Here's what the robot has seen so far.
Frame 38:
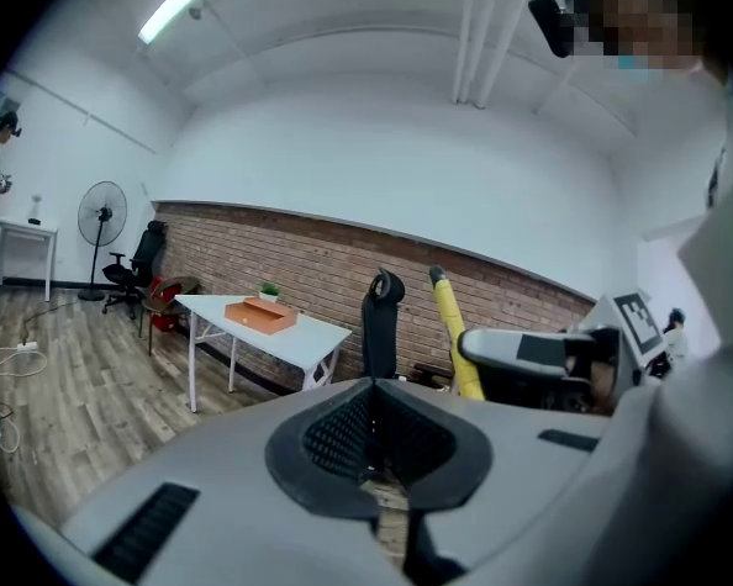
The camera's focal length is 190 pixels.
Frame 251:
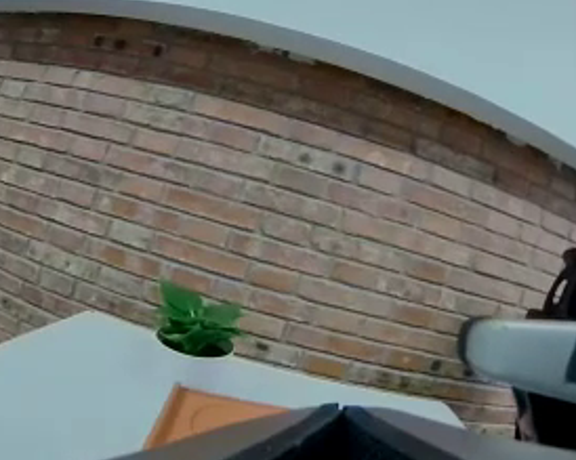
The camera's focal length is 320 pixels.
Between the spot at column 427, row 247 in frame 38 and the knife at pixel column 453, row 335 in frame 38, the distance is 1.215m.
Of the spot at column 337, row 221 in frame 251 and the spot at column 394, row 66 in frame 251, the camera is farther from the spot at column 337, row 221 in frame 251.
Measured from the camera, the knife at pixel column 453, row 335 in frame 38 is 0.145m away.
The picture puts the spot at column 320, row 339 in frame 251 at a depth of 0.751m.
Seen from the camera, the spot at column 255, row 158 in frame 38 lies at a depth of 1.327m.
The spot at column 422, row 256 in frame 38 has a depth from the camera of 1.254m.
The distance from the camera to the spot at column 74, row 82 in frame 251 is 0.784m.
